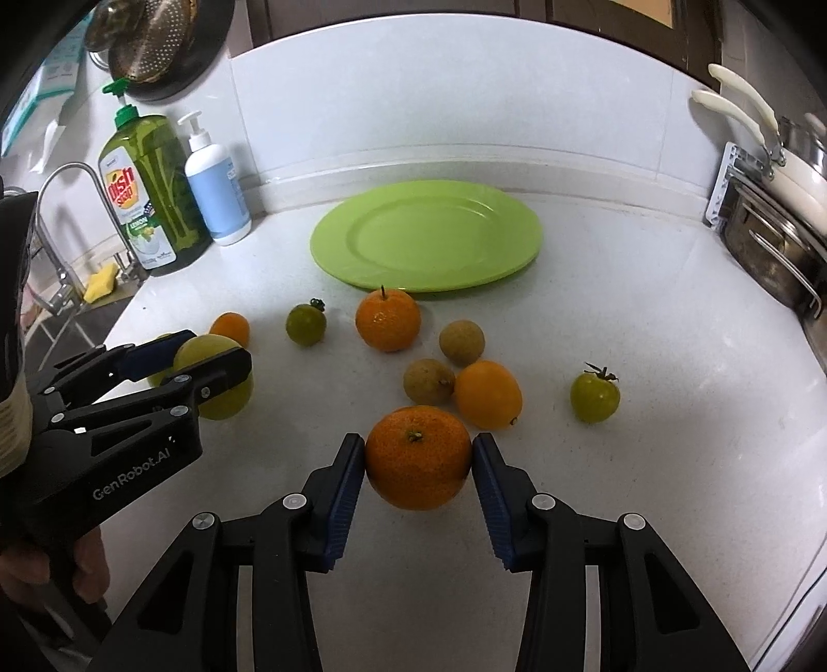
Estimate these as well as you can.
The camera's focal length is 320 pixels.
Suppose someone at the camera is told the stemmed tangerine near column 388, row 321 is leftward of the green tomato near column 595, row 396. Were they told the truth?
yes

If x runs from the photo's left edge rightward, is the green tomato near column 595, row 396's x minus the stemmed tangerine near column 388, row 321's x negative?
no

